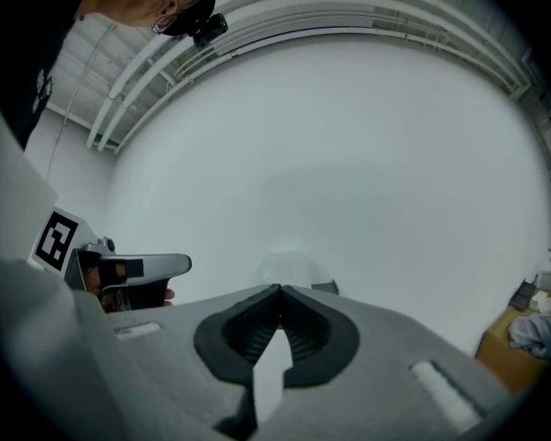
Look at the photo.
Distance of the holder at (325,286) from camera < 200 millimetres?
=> No.
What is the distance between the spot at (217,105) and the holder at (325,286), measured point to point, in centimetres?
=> 96.9 centimetres.
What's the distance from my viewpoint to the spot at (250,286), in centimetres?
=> 38.5 centimetres.
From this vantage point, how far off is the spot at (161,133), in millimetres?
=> 741 millimetres.
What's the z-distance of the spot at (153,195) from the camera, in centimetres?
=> 60.9 centimetres.
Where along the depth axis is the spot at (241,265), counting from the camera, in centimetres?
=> 40.3 centimetres.
